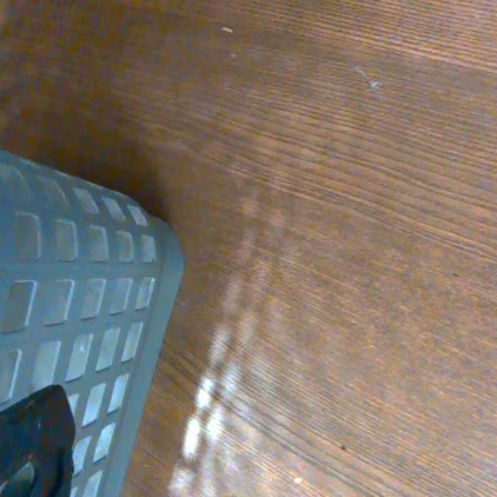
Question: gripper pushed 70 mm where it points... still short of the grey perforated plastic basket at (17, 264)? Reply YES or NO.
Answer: YES

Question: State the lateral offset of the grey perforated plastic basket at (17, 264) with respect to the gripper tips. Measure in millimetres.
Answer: Left 123 mm

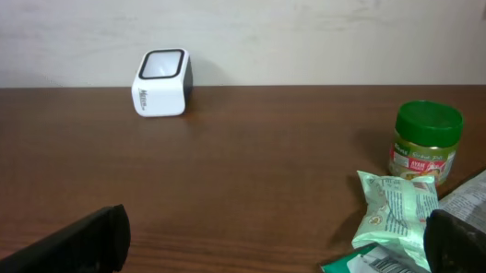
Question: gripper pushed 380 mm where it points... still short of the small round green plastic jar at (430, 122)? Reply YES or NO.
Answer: NO

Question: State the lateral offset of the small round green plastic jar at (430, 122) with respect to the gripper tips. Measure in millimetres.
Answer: Right 169 mm

